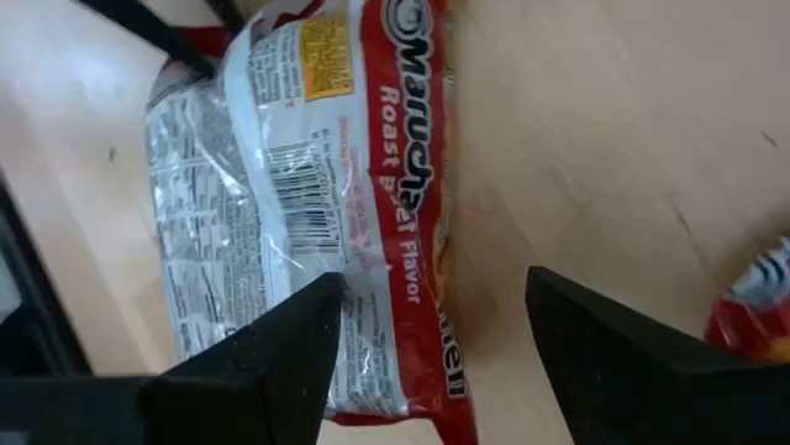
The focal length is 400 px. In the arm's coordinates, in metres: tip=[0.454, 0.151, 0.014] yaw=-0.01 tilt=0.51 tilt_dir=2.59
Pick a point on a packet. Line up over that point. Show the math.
Packet: pixel (296, 211)
Spot straight below the gripper: (434, 291)
Offset right in the image ≈ -0.033 m
Offset up in the image ≈ 0.022 m
Image right, in the arm's axes = (cos(yaw), sin(yaw)) = (cos(-0.01), sin(-0.01)) = (1.000, -0.010)
Image up, in the arm's axes = (-sin(yaw), cos(yaw)) = (0.010, 1.000)
Move = offset right × image right + offset up × image up = -0.033 × (1.000, -0.010) + 0.022 × (0.010, 1.000) = (-0.033, 0.022) m
New position = tip + move = (0.454, 0.151) + (-0.033, 0.022) = (0.421, 0.173) m
Distance to move = √((-0.033)² + 0.022²) = 0.040 m
Already lined up (within 0.02 m)? 0.040 ≥ 0.02, so no
